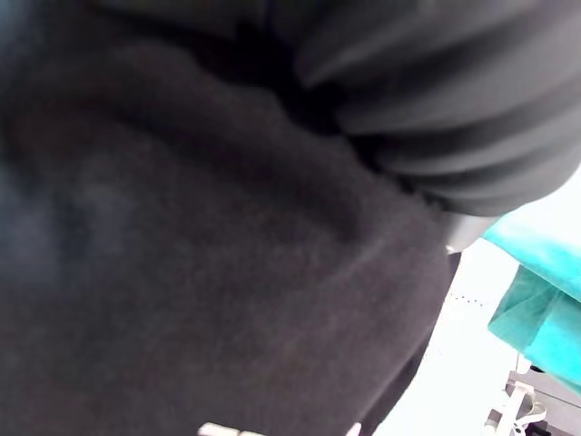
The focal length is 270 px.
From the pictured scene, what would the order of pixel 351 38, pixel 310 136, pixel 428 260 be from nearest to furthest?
pixel 351 38 → pixel 310 136 → pixel 428 260

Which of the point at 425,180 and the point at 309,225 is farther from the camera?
the point at 425,180

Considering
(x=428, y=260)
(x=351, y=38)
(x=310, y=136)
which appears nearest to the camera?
(x=351, y=38)

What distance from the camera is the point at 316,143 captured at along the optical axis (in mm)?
71

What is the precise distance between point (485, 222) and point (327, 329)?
0.229 feet

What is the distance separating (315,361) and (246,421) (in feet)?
0.07

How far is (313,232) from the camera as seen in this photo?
0.06 meters

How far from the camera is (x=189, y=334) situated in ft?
0.20

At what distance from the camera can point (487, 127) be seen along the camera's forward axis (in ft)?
0.21

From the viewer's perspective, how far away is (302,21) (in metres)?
0.04

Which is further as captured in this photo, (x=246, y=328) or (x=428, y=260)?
(x=428, y=260)

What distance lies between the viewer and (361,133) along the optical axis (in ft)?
0.25

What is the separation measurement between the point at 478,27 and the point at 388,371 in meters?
0.09

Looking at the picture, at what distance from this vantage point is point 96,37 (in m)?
0.05

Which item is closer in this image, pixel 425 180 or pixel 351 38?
pixel 351 38

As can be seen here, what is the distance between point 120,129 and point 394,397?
9.7 cm

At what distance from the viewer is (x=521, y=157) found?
0.07 metres

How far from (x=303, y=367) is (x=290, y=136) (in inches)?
2.22

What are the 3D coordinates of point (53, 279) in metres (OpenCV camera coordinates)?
(-0.046, 0.010, 0.051)

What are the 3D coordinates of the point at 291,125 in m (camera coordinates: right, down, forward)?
(-0.001, -0.024, 0.065)

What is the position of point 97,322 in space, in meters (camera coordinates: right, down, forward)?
(-0.039, 0.018, 0.053)

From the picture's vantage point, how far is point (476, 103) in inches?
2.31

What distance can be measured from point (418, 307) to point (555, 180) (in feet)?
0.16
